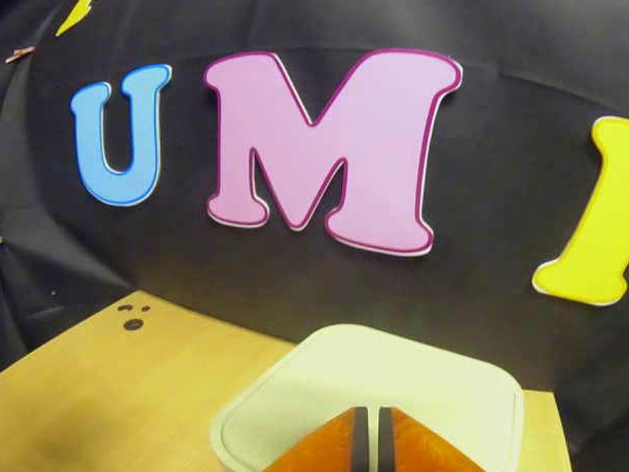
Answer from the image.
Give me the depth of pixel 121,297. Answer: 0.873 meters.
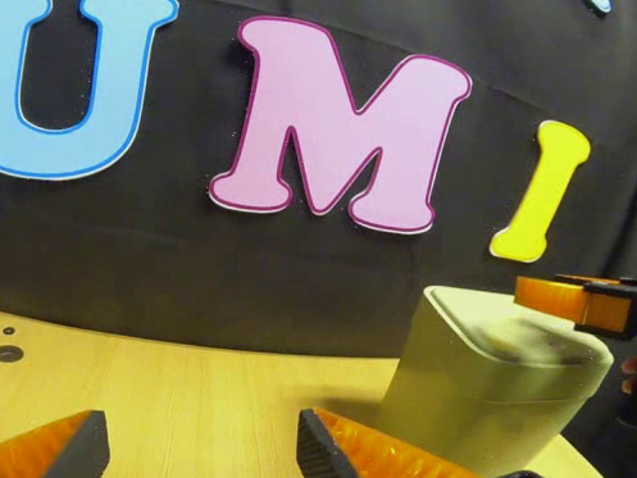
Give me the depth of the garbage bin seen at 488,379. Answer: 0.327 meters.
